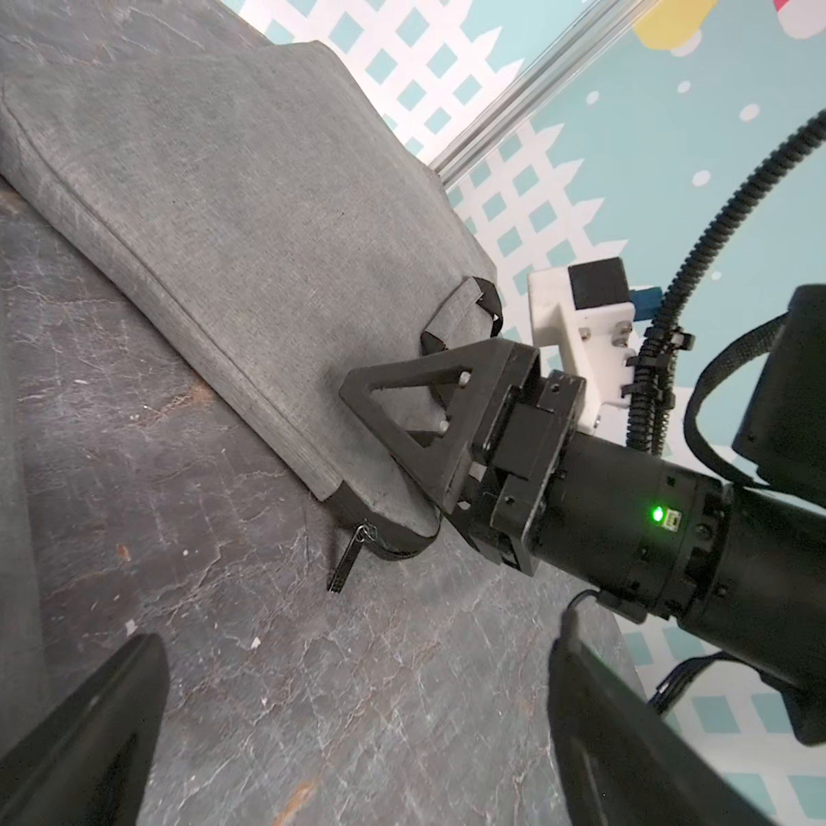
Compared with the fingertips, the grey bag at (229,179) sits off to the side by 2.6 inches left.
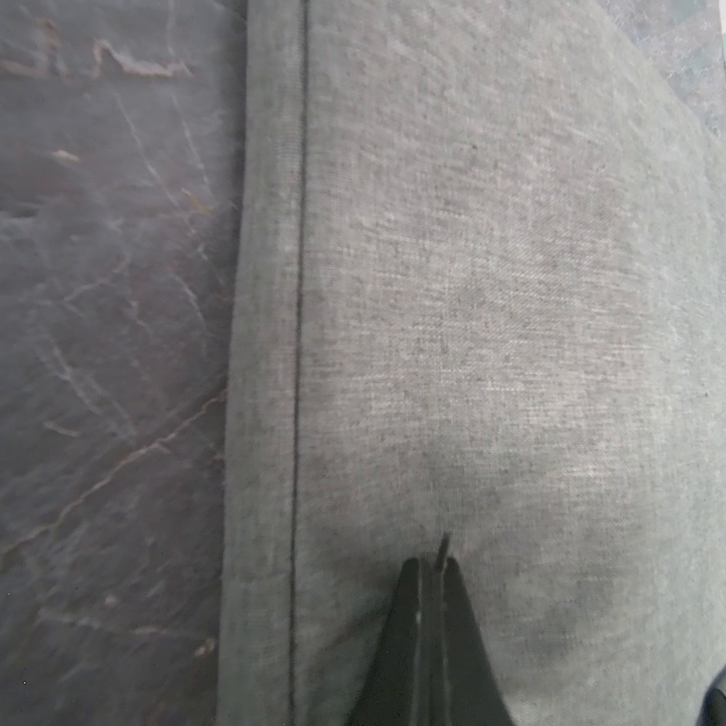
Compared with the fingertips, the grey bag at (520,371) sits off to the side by 1.0 inches right.
